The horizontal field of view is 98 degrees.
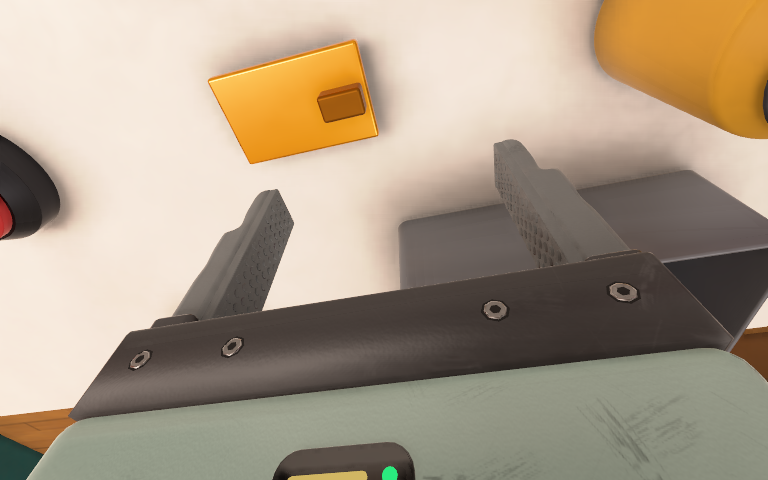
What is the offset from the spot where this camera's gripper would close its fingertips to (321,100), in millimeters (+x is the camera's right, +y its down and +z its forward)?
(-35, -52, 34)

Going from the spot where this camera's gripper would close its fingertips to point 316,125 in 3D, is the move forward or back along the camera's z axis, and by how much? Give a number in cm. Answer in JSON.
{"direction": "forward", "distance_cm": 5.9}

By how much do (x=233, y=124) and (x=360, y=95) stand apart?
0.279ft

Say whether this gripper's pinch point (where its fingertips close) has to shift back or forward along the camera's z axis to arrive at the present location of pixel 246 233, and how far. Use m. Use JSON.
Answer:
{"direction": "back", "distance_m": 0.025}

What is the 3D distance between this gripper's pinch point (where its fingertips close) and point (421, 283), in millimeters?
85

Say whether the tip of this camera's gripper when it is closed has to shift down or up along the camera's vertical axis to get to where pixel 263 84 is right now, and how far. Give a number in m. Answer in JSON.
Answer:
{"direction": "up", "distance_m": 0.066}

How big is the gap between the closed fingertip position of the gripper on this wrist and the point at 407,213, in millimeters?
122

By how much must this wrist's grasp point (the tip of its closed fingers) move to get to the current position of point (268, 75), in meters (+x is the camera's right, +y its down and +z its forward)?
(-0.067, -0.070, 0.042)

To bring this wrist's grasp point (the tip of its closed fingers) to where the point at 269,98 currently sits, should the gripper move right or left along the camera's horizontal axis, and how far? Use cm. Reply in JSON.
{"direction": "left", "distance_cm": 6.9}

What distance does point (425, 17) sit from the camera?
0.190 metres

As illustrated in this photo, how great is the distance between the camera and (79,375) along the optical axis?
42.8 cm

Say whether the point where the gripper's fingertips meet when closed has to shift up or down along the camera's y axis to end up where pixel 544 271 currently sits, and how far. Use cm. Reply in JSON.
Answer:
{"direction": "down", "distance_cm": 3.0}

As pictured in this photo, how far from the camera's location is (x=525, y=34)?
194 mm

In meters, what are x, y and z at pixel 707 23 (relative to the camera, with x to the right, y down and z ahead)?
(0.116, -0.078, 0.121)

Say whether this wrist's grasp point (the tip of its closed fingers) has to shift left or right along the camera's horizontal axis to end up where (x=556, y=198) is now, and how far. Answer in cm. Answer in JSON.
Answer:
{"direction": "right", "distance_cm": 5.0}

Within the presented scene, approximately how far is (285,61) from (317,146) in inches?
2.00

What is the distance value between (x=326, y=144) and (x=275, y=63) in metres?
0.053

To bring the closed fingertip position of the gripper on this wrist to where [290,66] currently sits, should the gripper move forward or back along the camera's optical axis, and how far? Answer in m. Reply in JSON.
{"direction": "forward", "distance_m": 0.039}

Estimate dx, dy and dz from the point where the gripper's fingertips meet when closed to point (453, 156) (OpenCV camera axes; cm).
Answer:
(4.9, -3.6, 9.0)

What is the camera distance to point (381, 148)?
0.238m
